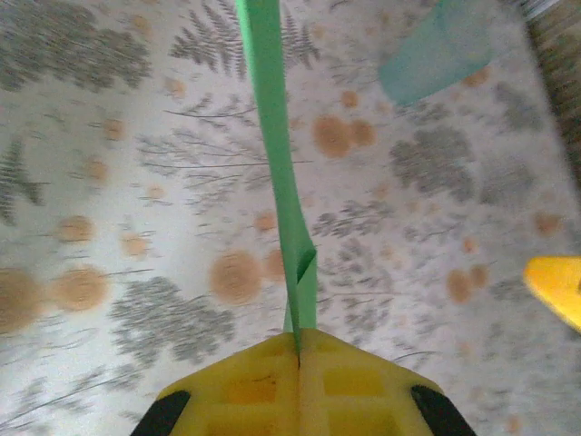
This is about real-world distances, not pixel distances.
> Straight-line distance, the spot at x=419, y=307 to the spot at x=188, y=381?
337 millimetres.
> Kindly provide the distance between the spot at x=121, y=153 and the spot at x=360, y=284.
233 millimetres.
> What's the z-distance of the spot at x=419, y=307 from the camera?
363 millimetres.
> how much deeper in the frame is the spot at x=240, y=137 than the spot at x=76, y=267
78 millimetres.
